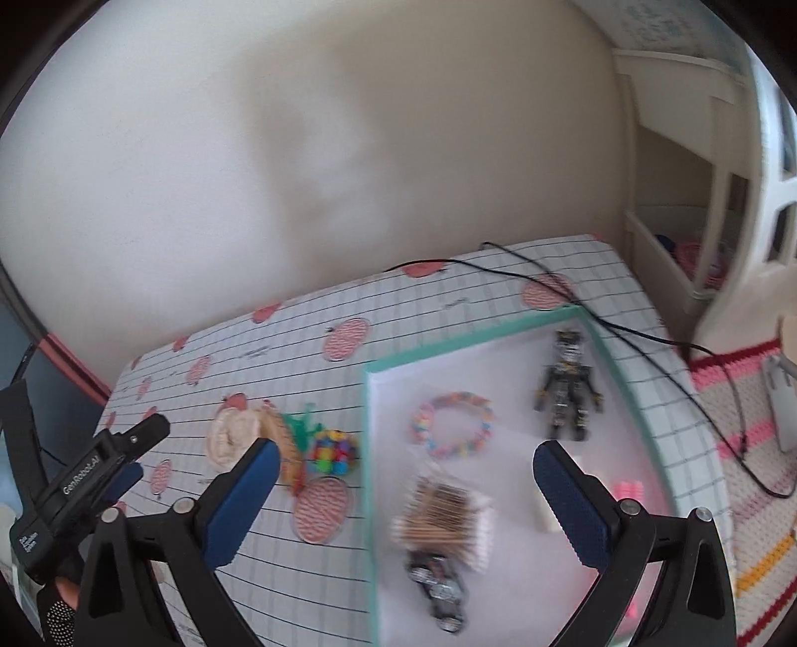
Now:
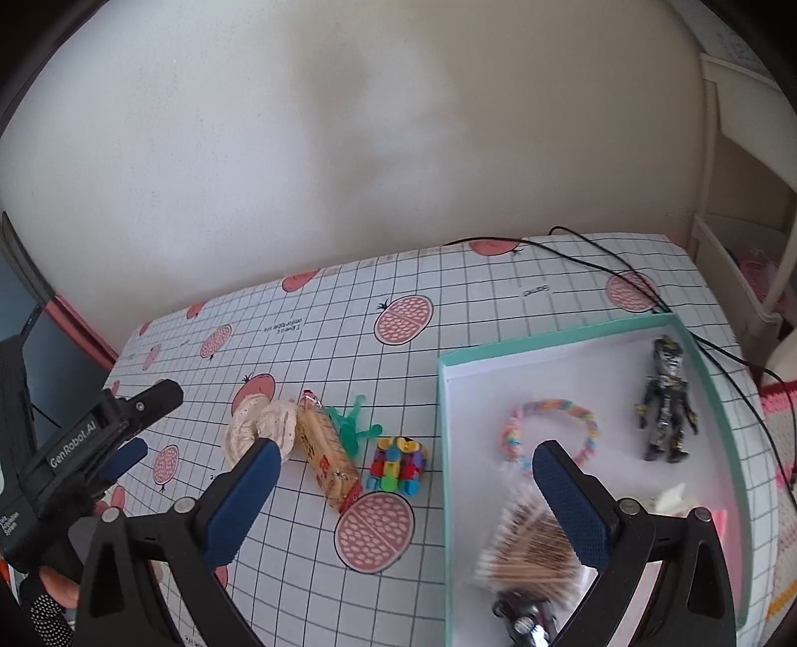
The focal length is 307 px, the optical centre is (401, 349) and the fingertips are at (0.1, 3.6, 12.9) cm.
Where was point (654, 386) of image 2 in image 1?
[551, 373]
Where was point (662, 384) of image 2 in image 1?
[557, 370]
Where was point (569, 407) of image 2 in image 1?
[469, 397]
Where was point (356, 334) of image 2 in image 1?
[309, 355]
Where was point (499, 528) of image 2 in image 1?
[408, 498]
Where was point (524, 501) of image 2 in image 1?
[426, 474]
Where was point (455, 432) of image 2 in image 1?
[380, 426]
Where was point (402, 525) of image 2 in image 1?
[340, 502]
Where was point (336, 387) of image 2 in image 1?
[293, 398]
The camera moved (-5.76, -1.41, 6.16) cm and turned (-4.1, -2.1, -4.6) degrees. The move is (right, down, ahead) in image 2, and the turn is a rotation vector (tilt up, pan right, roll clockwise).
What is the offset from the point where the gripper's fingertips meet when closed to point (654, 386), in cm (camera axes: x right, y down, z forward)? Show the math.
Match in image 1: (551, 373)
Lens distortion: too large to triangulate
Estimated depth ≈ 17.3 cm
Right of the camera ≈ 19.4 cm
Down from the camera ≈ 2.8 cm
Offset = (right, down, depth) − fingertips = (19.4, 2.8, 17.3) − (0.1, 3.6, 12.9) = (19.3, -0.8, 4.4) cm
If I closed now, would that point be between the fingertips? no
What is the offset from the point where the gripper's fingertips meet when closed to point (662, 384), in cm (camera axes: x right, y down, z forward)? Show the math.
Match in image 1: (557, 370)
Lens distortion: too large to triangulate
Estimated depth ≈ 16.8 cm
Right of the camera ≈ 19.8 cm
Down from the camera ≈ 2.7 cm
Offset = (right, down, depth) − fingertips = (19.8, 2.7, 16.8) − (0.1, 3.6, 12.9) = (19.7, -0.9, 3.9) cm
If I closed now, would that point be between the fingertips? no
